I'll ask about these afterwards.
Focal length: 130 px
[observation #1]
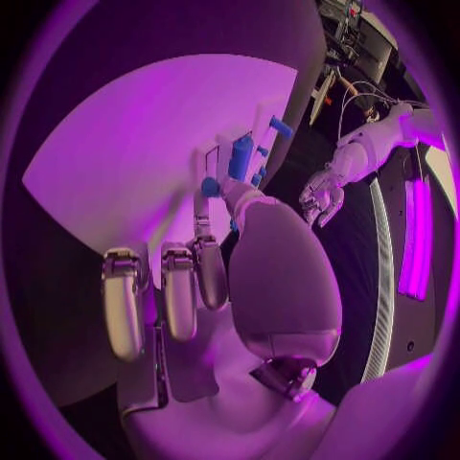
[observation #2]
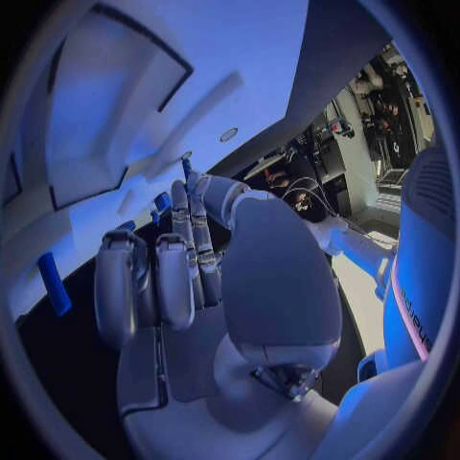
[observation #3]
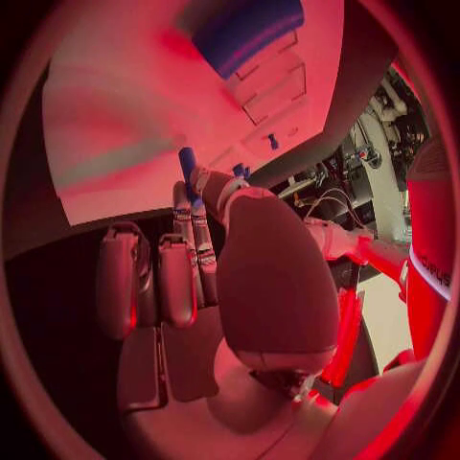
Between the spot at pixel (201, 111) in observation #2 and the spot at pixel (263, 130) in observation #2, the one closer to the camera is the spot at pixel (201, 111) in observation #2.
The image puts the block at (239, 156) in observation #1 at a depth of 0.136 metres.
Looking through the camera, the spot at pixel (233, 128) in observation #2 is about 0.121 metres away.
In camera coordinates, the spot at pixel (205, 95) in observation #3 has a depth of 0.091 metres.
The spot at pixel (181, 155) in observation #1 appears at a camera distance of 0.104 metres.
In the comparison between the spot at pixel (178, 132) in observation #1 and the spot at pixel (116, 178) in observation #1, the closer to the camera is the spot at pixel (116, 178) in observation #1.
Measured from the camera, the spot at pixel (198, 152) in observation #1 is 0.115 metres away.
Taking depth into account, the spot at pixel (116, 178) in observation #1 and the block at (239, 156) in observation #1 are 0.120 metres apart.
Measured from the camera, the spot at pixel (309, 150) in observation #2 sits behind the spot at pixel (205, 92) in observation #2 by 0.422 metres.
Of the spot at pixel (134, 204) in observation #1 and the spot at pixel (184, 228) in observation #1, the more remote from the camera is the spot at pixel (184, 228) in observation #1.
